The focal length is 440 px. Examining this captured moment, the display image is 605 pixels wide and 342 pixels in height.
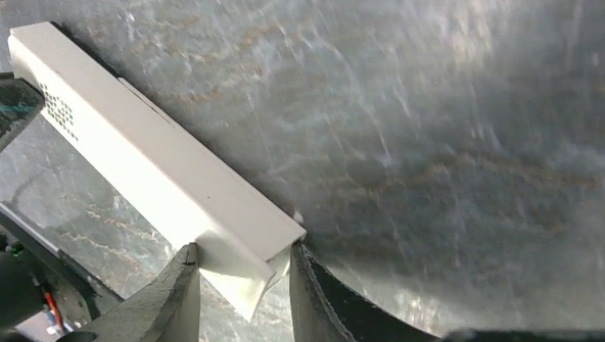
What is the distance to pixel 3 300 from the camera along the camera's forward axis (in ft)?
1.068

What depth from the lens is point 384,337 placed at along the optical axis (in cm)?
7.1

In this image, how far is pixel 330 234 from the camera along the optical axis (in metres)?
0.141

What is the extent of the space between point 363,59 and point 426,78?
0.016 meters

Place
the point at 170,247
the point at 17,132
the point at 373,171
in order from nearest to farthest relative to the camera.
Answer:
the point at 373,171
the point at 17,132
the point at 170,247

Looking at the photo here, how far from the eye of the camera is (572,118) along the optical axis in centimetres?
9.1

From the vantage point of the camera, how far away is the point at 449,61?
100 mm

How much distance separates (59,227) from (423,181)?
0.942ft

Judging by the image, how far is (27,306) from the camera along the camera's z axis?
1.114 ft

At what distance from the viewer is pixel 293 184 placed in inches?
5.61

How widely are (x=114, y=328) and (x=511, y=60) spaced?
91mm

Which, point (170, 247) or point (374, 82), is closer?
point (374, 82)

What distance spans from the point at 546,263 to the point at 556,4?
5.5 centimetres

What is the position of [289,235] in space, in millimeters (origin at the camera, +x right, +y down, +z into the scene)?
(-4, 21, 141)

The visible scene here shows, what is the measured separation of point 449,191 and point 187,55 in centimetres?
9.5

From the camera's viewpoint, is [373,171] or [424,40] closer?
[424,40]

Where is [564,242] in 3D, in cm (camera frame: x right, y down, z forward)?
(5.6, 1.6, 10.0)

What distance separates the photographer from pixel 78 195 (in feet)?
0.854

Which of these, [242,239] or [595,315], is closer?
[595,315]

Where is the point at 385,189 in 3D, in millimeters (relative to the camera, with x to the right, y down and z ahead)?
(22, 5, 122)

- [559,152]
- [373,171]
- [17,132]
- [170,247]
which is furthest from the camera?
[170,247]

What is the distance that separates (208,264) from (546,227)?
0.098 metres

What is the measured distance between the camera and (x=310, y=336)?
103 millimetres
